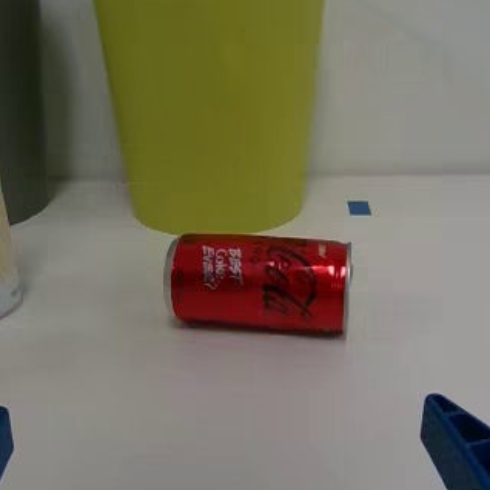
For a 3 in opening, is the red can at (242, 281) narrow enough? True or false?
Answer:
true
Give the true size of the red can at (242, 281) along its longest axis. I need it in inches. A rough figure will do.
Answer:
4 in
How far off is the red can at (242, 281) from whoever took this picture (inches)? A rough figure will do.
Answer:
13 in
